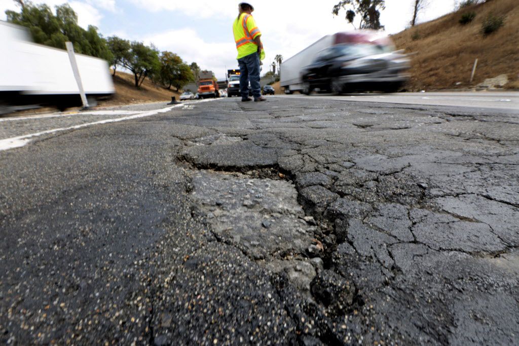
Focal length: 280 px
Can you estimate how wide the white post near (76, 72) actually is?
Approx. 0.08m.

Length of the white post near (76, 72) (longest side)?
Approx. 0.98m.

